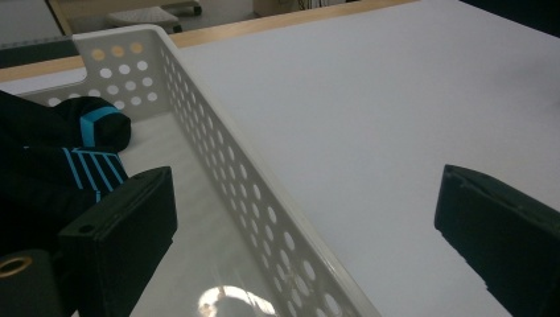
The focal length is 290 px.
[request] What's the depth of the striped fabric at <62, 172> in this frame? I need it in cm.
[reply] I'd estimate 17.7cm.
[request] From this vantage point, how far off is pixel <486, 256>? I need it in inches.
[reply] That's 2.9in.
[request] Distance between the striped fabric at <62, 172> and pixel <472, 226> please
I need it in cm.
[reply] 21.2cm
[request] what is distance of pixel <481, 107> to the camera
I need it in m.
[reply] 0.330m.
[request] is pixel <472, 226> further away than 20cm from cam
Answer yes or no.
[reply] No.
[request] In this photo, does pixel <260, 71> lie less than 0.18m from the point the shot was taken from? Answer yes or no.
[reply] No.
